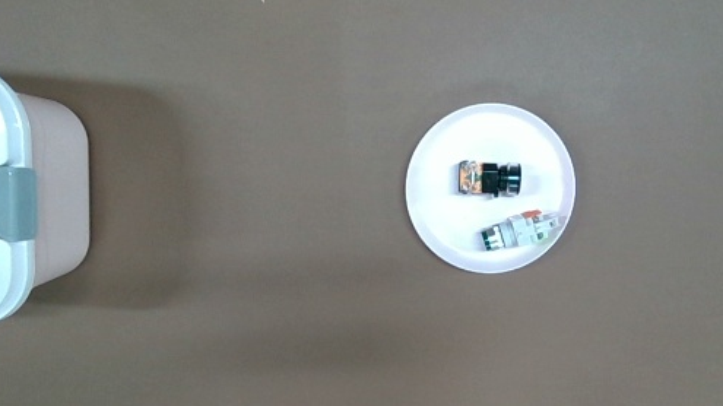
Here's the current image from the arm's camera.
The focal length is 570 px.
- I'm wondering whether the white plate is less wide than 33 cm.
- Yep.
